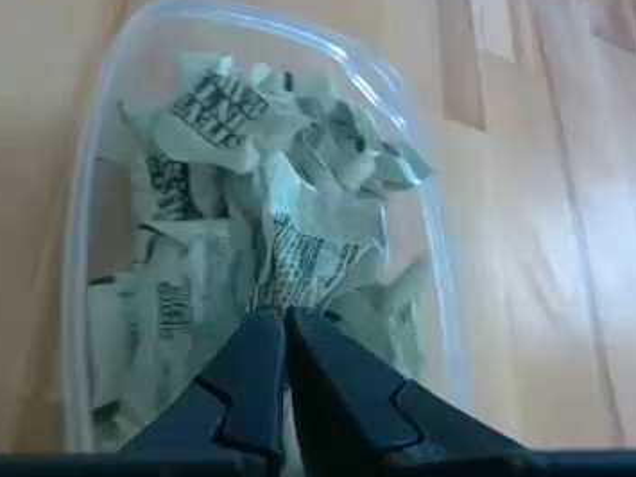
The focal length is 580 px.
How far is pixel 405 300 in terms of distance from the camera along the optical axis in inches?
5.84

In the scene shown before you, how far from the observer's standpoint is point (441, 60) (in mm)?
278

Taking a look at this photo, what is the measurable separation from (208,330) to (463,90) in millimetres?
197

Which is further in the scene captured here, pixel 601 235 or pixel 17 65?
pixel 601 235

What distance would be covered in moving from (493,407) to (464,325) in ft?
0.10

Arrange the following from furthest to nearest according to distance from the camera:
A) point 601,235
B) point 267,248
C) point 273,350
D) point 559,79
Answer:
1. point 559,79
2. point 601,235
3. point 267,248
4. point 273,350

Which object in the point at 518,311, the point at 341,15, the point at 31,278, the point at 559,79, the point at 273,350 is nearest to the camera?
the point at 273,350

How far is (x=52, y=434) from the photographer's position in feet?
0.46

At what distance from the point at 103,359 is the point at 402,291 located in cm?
7.3

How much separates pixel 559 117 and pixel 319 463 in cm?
26.6

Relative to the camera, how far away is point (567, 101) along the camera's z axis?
312mm

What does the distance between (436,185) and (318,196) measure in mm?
109

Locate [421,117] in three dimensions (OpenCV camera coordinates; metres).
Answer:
(0.043, -0.051, 0.254)

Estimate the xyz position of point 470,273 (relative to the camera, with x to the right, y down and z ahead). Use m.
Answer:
(0.057, 0.013, 0.231)

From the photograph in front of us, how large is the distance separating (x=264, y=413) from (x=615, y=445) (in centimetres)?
20.9

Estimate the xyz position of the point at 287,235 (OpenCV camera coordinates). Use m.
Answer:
(-0.007, -0.001, 0.132)

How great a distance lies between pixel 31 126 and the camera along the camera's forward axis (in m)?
0.17

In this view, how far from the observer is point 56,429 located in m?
0.14

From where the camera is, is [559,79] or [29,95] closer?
[29,95]

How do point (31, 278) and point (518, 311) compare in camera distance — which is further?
point (518, 311)

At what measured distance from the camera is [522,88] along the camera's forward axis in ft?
0.98

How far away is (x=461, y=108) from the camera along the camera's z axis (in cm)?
26.9

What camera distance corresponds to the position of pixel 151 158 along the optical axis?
0.453 feet
